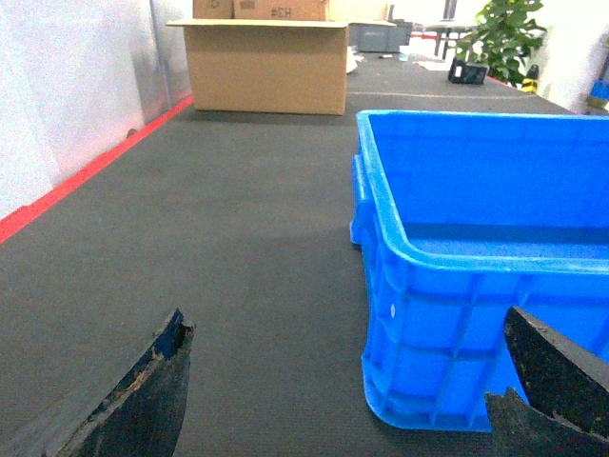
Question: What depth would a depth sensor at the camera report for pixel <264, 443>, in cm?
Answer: 29.7 centimeters.

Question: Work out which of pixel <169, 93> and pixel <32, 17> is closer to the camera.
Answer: Pixel <32, 17>.

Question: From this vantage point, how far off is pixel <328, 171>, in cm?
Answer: 77.6 centimeters.

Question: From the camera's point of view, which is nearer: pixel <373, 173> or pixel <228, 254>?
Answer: Pixel <373, 173>.

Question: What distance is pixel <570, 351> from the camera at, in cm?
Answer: 8.3 centimeters.

